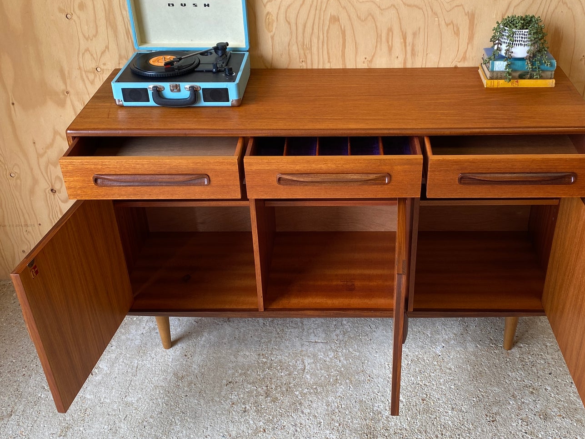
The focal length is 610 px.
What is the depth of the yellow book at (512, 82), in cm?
164.7
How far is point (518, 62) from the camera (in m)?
1.639
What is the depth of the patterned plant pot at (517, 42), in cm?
162.5
